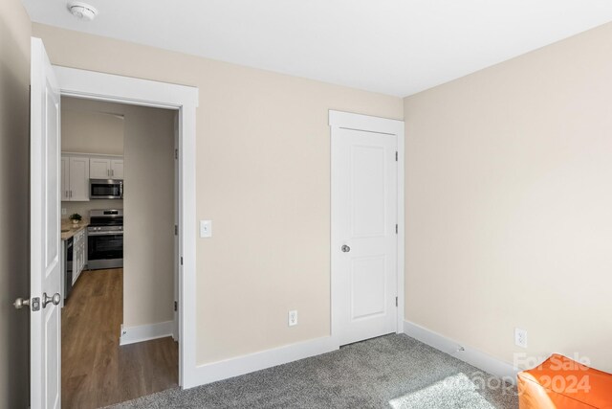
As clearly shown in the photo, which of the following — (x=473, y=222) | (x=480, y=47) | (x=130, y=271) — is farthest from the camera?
(x=130, y=271)

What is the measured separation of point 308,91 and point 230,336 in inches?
82.4

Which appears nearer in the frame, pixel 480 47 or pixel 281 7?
pixel 281 7

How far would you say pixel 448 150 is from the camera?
10.1 ft

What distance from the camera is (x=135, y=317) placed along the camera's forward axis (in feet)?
11.2

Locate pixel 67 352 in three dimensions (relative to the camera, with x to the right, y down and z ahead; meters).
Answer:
(-2.12, 1.31, 3.14)

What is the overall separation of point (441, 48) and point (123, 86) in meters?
2.14

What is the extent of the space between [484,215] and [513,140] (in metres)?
0.60

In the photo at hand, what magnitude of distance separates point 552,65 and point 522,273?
1431 mm

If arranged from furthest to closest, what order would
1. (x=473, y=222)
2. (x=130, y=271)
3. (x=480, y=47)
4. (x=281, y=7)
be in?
1. (x=130, y=271)
2. (x=473, y=222)
3. (x=480, y=47)
4. (x=281, y=7)

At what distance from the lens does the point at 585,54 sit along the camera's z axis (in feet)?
7.15

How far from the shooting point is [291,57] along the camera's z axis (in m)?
2.60

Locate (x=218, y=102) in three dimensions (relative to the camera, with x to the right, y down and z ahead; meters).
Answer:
(-0.65, -0.76, 2.64)

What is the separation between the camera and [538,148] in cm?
243

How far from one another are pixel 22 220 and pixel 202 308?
4.04 ft

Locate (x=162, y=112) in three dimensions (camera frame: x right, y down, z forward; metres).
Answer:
(-1.43, -0.91, 3.52)

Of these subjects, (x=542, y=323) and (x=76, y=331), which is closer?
(x=542, y=323)

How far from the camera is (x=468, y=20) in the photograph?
204 centimetres

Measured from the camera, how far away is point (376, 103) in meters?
3.41

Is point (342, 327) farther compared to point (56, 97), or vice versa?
point (342, 327)

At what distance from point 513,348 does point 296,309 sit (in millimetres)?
1662

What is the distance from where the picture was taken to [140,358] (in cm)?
305

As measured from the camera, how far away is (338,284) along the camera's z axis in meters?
3.21
